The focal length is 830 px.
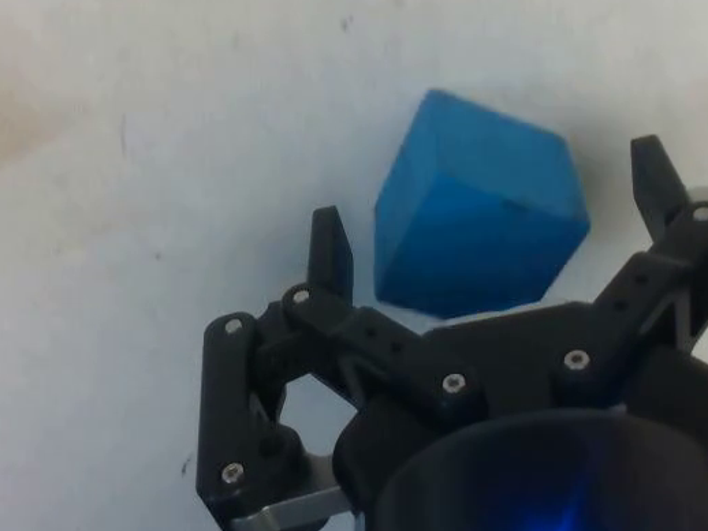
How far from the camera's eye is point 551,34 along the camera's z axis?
0.825 ft

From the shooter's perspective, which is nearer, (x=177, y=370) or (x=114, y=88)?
(x=114, y=88)

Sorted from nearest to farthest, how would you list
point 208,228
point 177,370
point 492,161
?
1. point 492,161
2. point 208,228
3. point 177,370

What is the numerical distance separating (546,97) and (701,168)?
0.203ft

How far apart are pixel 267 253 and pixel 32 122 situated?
0.09 m

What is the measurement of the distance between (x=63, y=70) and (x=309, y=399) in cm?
16.5

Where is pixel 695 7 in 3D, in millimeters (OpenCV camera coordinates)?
(99, -75, 246)

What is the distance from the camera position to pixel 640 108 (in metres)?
0.27

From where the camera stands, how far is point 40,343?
335 millimetres

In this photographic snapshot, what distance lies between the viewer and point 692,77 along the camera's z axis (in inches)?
10.22

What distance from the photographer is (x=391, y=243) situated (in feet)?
0.81

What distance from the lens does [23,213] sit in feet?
0.97

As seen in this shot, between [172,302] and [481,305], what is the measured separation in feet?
0.42

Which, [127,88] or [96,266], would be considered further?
[96,266]

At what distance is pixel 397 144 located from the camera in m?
0.28

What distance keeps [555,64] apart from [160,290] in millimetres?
163

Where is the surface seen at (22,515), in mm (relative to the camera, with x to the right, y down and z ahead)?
(-163, 123, 411)

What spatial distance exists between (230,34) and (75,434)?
8.09 inches

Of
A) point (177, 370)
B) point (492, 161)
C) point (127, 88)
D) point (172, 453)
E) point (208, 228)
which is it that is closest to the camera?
point (492, 161)

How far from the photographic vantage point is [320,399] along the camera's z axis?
1.161 ft

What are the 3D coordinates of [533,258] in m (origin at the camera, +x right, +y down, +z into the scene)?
(0.052, -0.002, 0.239)

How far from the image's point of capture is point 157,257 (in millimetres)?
307
